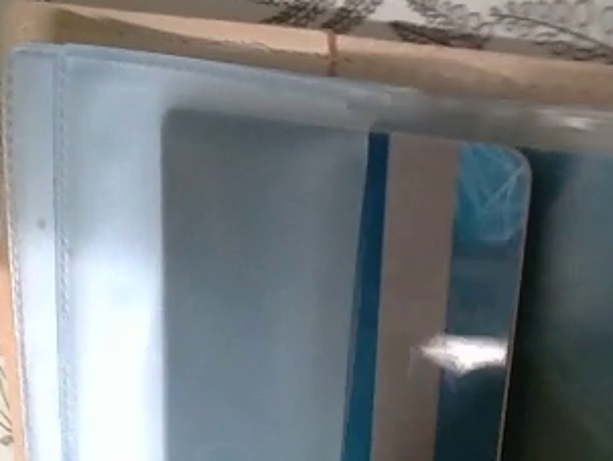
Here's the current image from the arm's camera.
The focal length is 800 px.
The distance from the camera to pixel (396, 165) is 3.5 inches.
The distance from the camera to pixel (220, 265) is 4.2 inches.
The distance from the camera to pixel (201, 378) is 4.4 inches.
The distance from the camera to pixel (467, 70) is 3.7 inches.
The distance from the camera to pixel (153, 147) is 4.4 inches.
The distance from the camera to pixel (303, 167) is 3.8 inches.
